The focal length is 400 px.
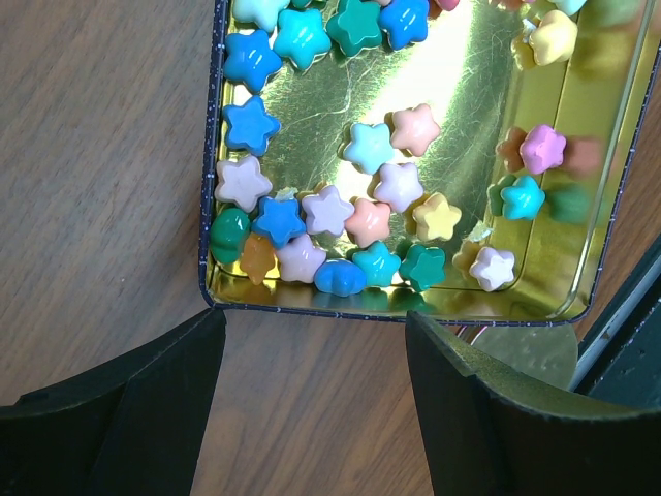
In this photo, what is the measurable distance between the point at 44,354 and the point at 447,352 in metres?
0.184

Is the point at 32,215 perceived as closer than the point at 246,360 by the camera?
Yes

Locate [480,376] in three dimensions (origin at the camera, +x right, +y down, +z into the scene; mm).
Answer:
(31, 27, 86)

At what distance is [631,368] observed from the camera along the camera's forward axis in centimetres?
27.3

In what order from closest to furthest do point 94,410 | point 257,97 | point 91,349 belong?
1. point 94,410
2. point 257,97
3. point 91,349

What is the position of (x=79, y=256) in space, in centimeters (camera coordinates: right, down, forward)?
(-11.5, 0.2, 17.7)

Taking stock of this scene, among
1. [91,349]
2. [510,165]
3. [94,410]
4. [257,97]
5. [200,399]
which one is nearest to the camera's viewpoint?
[94,410]

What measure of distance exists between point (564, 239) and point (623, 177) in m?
0.038

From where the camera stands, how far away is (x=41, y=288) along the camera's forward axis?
177 mm

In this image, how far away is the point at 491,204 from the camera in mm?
213

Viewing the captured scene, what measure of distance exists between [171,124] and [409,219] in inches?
4.66

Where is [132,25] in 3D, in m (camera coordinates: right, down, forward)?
(-0.083, -0.092, 0.162)

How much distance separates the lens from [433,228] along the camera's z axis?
19.4 centimetres

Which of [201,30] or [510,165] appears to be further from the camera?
[510,165]

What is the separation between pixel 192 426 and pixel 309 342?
103 mm

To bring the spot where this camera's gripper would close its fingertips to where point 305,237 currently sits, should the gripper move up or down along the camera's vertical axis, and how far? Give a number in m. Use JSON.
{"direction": "up", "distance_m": 0.031}

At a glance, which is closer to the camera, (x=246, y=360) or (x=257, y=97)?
(x=257, y=97)

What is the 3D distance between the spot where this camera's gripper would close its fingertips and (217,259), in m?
0.055

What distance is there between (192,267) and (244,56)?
9.6 centimetres

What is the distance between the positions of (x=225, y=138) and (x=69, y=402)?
123 millimetres

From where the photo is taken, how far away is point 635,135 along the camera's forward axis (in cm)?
17.4

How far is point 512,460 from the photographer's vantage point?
0.064m

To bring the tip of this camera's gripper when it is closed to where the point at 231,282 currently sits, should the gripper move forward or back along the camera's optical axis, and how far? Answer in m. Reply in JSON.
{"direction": "forward", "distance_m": 0.028}

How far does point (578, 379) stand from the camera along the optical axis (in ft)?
0.879

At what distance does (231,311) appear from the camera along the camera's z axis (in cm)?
20.0

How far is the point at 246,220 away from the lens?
0.570 ft

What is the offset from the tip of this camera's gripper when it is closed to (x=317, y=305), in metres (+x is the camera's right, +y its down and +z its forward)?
(0.000, -0.002, 0.022)
